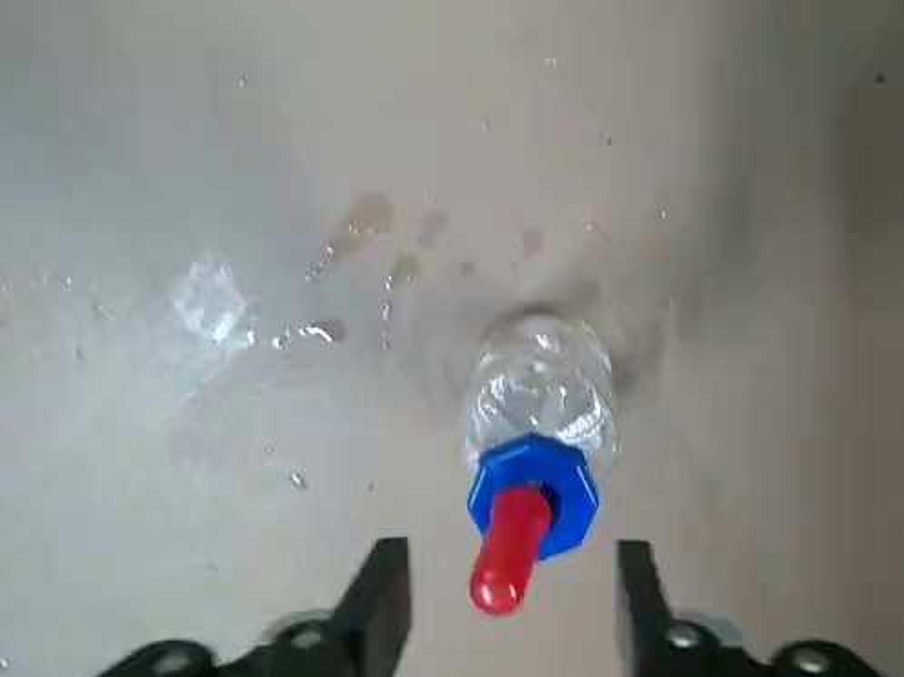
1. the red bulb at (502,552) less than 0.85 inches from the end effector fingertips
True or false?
true
